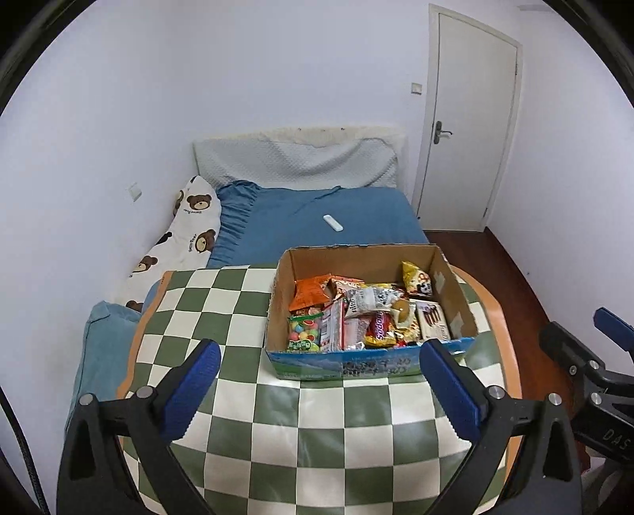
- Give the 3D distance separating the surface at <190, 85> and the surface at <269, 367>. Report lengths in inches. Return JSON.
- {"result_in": 70.8}
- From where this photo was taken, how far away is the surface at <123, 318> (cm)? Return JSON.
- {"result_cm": 74.5}
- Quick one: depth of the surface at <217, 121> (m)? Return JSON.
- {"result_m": 1.370}
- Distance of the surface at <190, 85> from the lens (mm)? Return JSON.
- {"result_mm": 1142}
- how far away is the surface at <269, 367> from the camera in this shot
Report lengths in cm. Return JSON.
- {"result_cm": 41.1}
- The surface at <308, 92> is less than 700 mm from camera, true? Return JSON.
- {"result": false}
